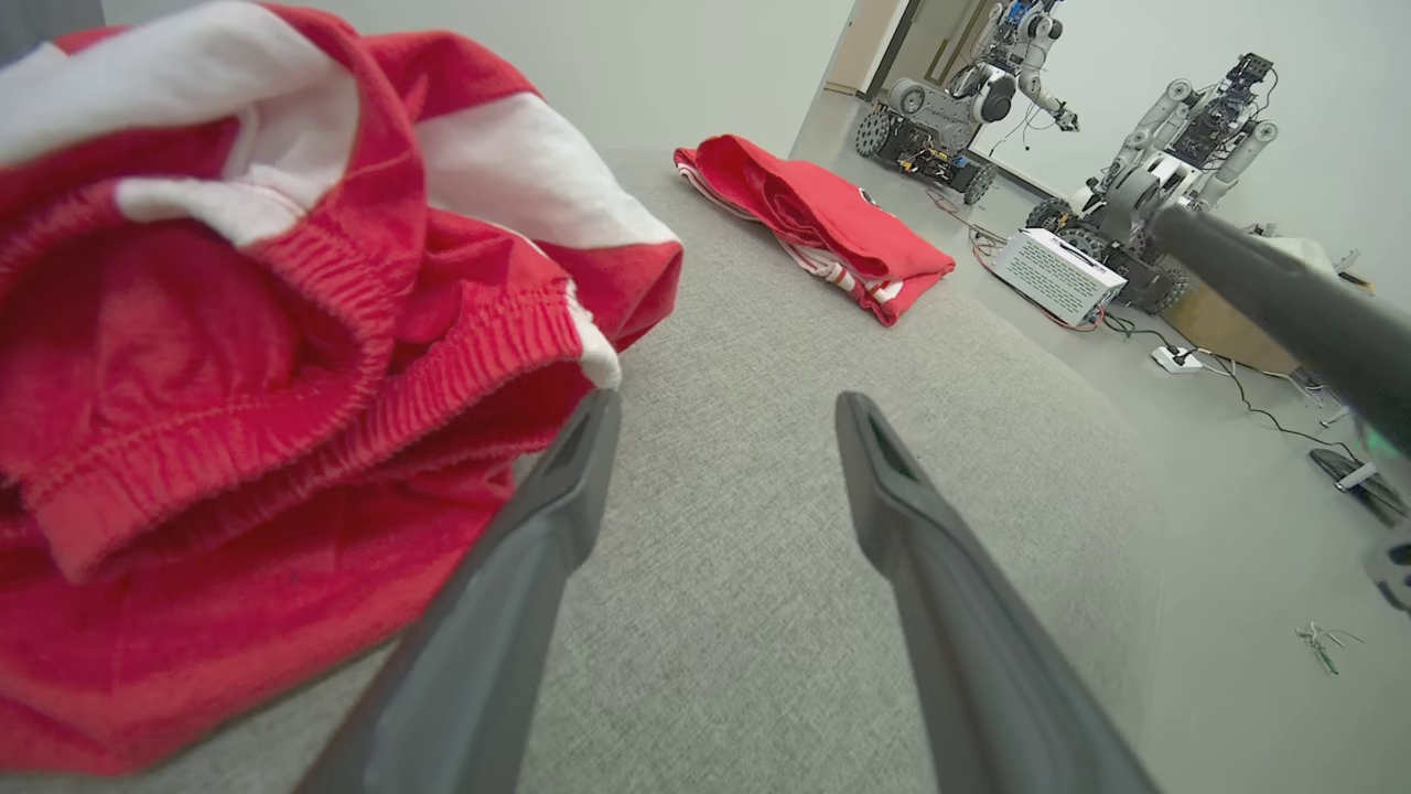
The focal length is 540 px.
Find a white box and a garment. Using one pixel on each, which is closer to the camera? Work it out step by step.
White box: at (1045, 268), depth ≈ 169.8 cm
Garment: at (844, 238), depth ≈ 34.5 cm
Compare the depths: 34.5 < 169.8
Closer: garment
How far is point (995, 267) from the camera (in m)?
1.811
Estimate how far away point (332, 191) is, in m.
0.098
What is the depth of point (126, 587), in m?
0.090
